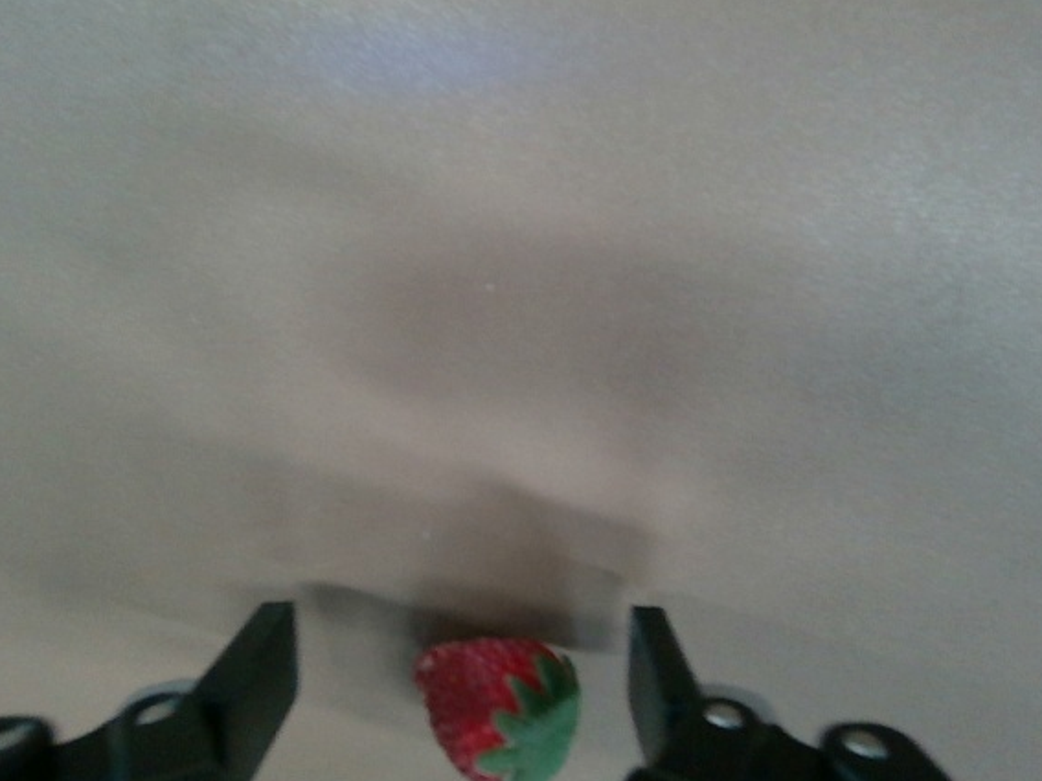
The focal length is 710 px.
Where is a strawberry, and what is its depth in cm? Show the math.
Pixel: (500, 693)
Edges: (430, 717), (577, 717)
Size in pixels = 577 − 430 = 147 px
Real size ≈ 3.0 cm
Depth = focal length × real size / size in pixels = 710 × 3.0 / 147 = 14.5 cm
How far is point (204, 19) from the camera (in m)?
0.123
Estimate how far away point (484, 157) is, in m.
0.129
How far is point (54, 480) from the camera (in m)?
0.150
